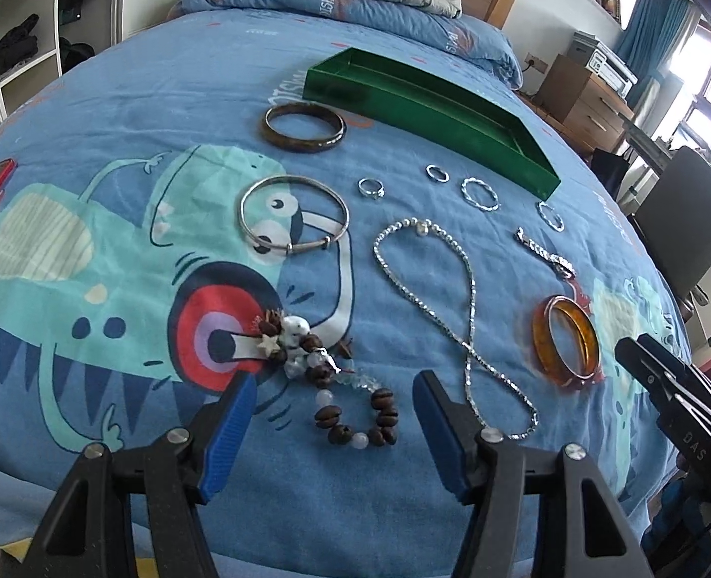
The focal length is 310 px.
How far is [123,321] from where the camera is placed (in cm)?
12.4

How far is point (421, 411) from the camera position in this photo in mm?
108

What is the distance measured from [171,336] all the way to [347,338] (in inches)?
3.52

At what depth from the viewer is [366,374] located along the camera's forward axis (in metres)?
0.146

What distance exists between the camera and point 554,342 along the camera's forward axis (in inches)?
6.82

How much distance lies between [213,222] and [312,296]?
76mm

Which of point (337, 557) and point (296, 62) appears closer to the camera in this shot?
point (337, 557)

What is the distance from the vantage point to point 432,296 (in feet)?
0.597

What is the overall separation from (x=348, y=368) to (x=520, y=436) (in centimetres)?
11.1

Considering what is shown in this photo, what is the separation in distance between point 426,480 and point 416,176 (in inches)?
8.66

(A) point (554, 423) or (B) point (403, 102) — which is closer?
(A) point (554, 423)

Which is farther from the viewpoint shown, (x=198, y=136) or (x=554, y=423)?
(x=198, y=136)

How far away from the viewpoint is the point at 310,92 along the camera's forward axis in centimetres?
26.8

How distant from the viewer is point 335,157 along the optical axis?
0.229 m

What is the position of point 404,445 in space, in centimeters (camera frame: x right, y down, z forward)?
(2.4, 7.3, 13.0)

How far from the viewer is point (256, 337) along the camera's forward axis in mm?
144

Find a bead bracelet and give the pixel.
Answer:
(340, 397)

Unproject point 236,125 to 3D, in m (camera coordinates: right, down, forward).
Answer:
(-0.100, -0.141, 0.222)
